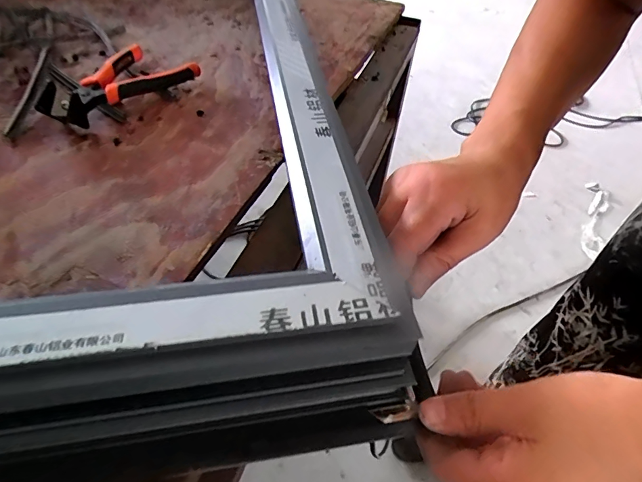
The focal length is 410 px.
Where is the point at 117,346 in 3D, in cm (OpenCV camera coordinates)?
(-8.7, 4.5, 17.8)

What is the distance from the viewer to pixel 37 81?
0.431 m

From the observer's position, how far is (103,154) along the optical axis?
1.277 feet

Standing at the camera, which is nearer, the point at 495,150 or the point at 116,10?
the point at 495,150

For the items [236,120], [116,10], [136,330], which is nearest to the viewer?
[136,330]

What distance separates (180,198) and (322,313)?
0.707ft

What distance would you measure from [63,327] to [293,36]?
350mm

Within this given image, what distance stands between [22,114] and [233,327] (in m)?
0.385

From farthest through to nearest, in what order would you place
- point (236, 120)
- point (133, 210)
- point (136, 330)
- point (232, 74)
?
point (232, 74)
point (236, 120)
point (133, 210)
point (136, 330)

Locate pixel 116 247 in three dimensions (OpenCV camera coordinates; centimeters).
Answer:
(-15.5, 0.5, 31.5)

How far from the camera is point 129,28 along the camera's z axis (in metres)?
0.594

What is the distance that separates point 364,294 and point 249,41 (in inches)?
20.83

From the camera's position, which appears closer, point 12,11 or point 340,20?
point 12,11

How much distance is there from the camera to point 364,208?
254 millimetres

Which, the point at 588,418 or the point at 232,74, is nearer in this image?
the point at 588,418

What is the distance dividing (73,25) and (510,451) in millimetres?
684

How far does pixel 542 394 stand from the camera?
0.688 feet

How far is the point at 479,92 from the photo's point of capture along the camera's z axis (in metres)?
2.126

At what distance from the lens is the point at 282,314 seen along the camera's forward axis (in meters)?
0.194

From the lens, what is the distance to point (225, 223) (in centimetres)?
34.1

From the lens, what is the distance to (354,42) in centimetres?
62.1

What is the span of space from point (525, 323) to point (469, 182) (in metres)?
1.079

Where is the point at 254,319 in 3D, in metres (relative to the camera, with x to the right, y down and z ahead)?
(-0.030, 0.036, 0.192)
